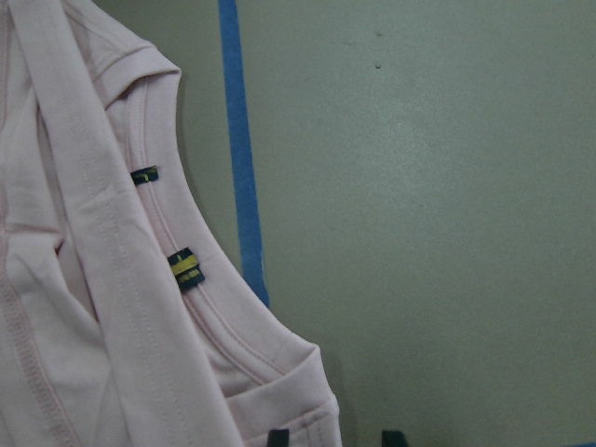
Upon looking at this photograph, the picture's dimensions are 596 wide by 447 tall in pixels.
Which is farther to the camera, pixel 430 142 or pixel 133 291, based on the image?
pixel 430 142

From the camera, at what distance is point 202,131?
0.690ft

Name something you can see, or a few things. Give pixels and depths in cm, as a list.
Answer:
- small black-and-yellow sleeve tags (186, 269): 18.7 cm
- blue tape grid (237, 158): 20.5 cm

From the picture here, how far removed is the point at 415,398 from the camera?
0.168 metres

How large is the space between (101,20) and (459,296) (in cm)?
23.1

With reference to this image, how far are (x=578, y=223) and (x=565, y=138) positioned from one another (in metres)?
0.044

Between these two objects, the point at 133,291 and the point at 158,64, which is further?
the point at 158,64

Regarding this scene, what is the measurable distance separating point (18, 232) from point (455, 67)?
0.226 meters

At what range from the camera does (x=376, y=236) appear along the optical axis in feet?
0.629

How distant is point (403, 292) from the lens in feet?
0.600

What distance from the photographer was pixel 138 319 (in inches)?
7.05

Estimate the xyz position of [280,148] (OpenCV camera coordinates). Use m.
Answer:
(-0.009, -0.035, 0.207)

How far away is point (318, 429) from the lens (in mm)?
165

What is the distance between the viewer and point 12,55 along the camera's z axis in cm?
22.8

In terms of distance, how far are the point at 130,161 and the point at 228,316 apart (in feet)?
0.292

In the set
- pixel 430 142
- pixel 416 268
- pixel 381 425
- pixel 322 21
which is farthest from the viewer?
pixel 322 21

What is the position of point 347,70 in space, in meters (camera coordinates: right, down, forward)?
(0.025, -0.078, 0.222)

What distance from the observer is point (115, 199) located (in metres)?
0.196
